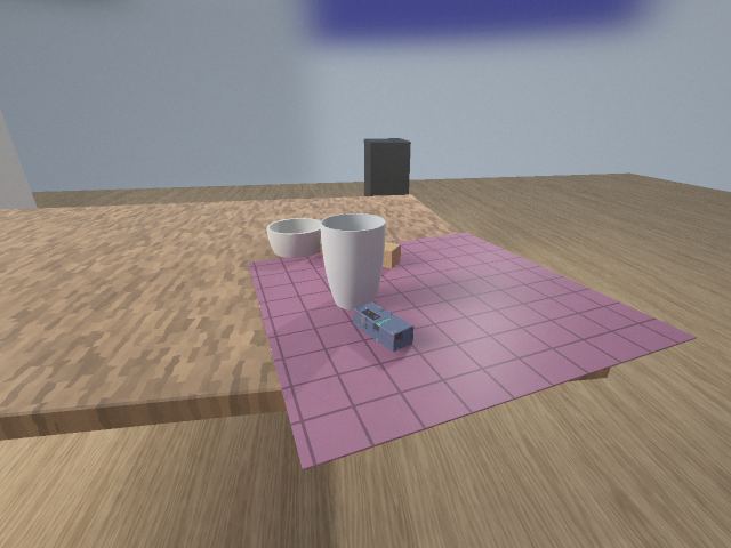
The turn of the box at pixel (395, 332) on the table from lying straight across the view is 52°.
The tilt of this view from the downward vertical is 66°.
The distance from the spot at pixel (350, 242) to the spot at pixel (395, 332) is 112 mm.
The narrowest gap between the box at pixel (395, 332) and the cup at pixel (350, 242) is 17 mm.
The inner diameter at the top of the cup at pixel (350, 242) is 75 mm.
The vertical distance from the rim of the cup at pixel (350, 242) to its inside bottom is 100 mm.
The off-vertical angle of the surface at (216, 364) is 90°.
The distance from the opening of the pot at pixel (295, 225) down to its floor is 37 mm.
